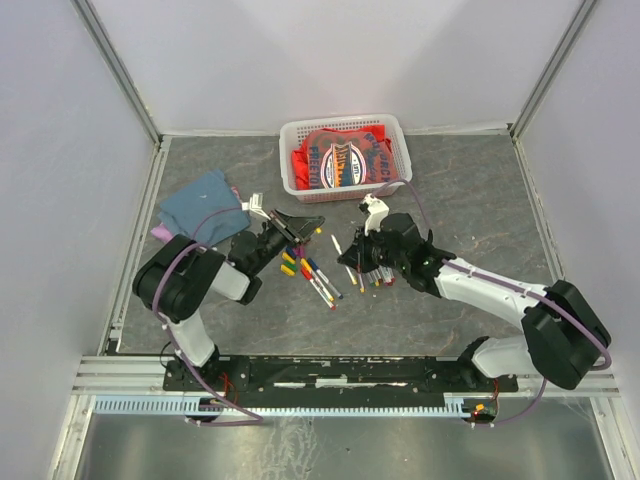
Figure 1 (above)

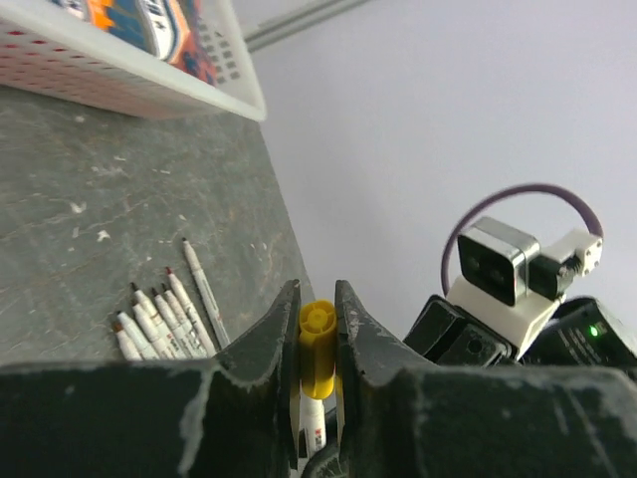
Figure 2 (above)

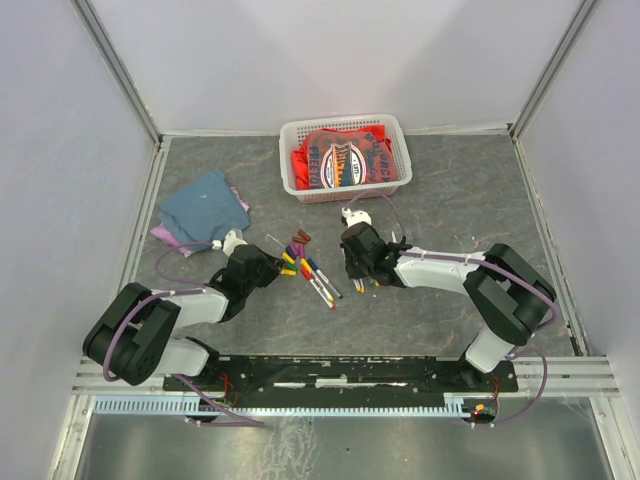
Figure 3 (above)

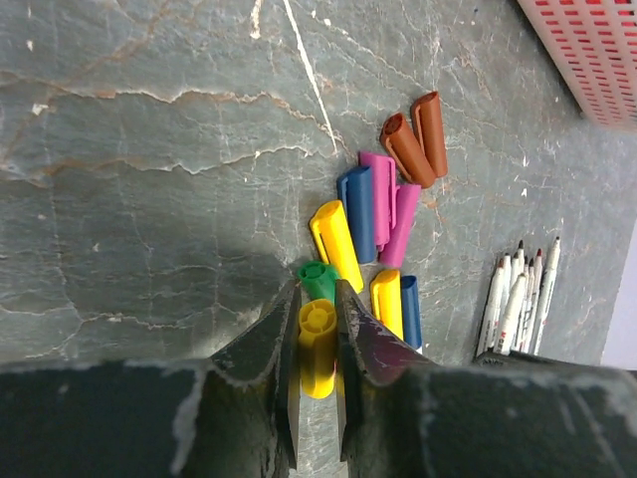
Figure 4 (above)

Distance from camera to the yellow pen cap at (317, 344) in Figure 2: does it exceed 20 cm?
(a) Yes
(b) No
b
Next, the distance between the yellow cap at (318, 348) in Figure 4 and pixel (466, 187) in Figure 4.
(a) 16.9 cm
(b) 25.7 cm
a
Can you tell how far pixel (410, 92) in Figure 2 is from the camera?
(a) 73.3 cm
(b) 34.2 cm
a
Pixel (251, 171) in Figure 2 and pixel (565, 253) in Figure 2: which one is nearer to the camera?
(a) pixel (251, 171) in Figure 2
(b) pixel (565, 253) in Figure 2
b
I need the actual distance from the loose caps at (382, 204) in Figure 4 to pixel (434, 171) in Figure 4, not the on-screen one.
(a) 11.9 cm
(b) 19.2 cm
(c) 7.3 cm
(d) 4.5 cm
d
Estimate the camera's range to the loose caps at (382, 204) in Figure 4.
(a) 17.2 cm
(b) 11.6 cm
a
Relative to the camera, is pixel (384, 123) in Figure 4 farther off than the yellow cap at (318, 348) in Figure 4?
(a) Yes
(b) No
a
